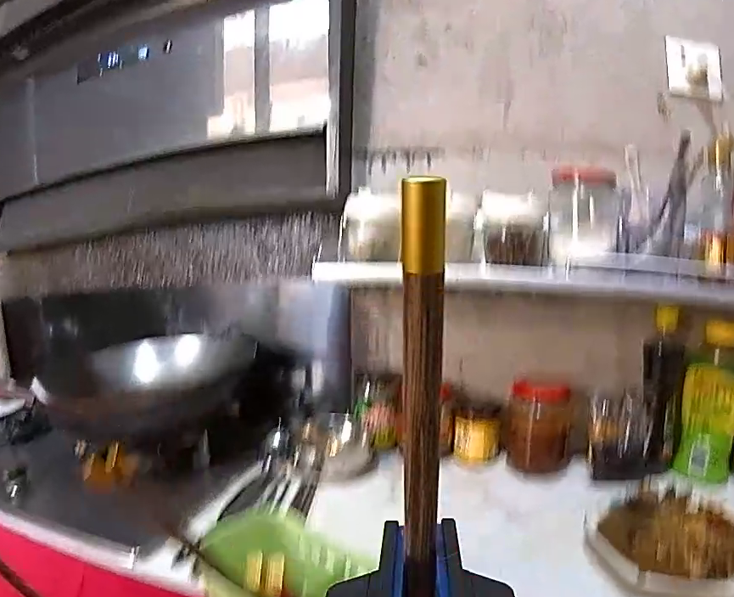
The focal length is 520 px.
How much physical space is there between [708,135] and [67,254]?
1.202 m

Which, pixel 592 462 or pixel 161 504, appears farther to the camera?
pixel 592 462

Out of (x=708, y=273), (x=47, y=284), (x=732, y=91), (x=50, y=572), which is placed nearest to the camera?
(x=50, y=572)

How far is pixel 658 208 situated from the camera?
591 mm

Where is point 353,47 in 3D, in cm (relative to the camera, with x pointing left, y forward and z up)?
(2.8, 75.2, 39.6)

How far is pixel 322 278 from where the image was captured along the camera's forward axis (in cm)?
68.6

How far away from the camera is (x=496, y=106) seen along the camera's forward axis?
2.380 ft

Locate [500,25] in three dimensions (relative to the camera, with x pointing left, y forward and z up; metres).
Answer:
(-0.187, 0.706, 0.427)

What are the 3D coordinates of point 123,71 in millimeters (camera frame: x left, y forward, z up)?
(449, 834, 440)

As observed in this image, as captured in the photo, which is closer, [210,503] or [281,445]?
[210,503]

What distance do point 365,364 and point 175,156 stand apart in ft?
1.618

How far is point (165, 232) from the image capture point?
0.918 metres

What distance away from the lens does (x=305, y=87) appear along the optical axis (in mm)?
748

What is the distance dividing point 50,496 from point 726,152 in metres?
1.040

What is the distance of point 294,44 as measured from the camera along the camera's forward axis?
29.15 inches

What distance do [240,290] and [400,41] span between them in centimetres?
48.5

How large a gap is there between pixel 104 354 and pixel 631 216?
2.818ft

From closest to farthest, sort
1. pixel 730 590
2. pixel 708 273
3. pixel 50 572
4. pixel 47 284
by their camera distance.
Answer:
pixel 730 590 → pixel 50 572 → pixel 708 273 → pixel 47 284

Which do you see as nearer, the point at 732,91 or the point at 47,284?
the point at 732,91

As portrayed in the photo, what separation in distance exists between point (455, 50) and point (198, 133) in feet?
1.381

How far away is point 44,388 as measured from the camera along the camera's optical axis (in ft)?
2.210

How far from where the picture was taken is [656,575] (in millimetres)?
395

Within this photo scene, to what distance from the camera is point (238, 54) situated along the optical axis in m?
0.769
